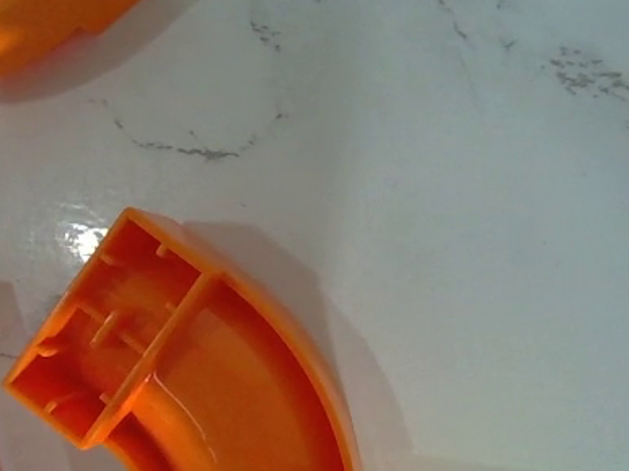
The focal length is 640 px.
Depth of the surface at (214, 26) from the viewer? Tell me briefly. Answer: Around 11.3 cm.
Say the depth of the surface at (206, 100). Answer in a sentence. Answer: It's 11.2 cm away.
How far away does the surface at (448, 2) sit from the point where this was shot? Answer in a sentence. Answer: It's about 10.5 cm away.
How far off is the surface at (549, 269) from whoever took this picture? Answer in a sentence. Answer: The depth is 9.9 cm.
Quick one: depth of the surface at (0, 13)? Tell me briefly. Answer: Approximately 10.1 cm.
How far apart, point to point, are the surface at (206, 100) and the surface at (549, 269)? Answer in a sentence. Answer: It's about 6.4 cm.
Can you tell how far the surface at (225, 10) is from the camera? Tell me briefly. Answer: Roughly 11.2 cm.
